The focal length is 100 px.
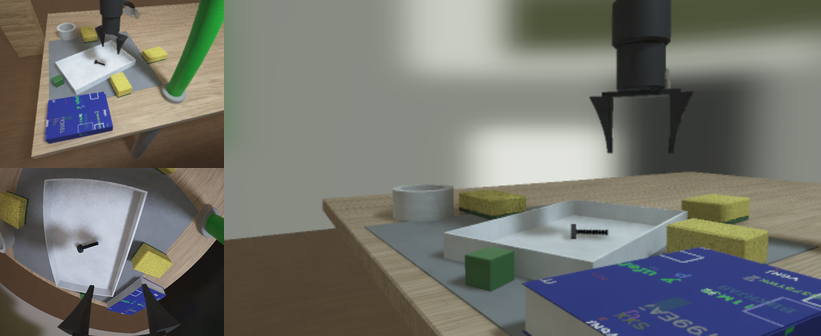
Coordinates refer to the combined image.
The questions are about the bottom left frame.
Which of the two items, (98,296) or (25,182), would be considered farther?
(98,296)

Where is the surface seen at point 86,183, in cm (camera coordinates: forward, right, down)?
(15.5, -5.0, -12.8)

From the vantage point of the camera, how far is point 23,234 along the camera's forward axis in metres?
0.21

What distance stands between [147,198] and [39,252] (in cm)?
31.6

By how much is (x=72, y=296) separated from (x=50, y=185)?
228.3 cm

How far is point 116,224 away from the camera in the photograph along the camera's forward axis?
201mm

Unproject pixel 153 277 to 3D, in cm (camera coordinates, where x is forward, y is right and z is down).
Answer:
(29.8, 13.4, 8.4)

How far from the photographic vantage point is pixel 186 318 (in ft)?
1.00

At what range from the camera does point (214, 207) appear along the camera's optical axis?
155mm

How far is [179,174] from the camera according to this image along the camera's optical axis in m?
0.13

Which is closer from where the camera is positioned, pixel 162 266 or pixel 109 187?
pixel 109 187

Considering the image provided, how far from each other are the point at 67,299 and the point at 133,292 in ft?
7.76

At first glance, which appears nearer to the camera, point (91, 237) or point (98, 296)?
point (91, 237)

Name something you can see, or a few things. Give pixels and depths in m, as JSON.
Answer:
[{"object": "tray", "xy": [89, 224], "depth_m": 0.202}, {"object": "bolt", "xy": [82, 248], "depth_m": 0.220}, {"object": "sponge", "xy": [150, 261], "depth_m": 0.205}, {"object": "book", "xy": [134, 297], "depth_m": 0.295}]

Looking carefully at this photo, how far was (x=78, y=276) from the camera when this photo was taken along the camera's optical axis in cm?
29.0

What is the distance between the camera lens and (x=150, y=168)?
135 millimetres

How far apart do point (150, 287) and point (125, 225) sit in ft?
0.67

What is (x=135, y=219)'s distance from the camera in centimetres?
18.0
